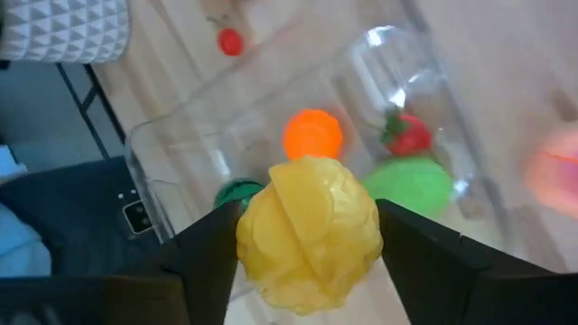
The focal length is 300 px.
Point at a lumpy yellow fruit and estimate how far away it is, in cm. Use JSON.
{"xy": [310, 243], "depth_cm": 7.5}
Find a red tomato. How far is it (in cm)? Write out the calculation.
Location: (231, 45)
Edge pixels: (230, 29), (230, 55)
Apparent size = 55 - 29 = 26 px
Real size ≈ 2.4 cm
Distance from the camera = focal length · real size / apparent size = 300 · 2.4 / 26 = 27.7 cm
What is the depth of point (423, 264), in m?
0.078
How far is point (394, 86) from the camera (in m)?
0.234
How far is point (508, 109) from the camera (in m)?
0.200
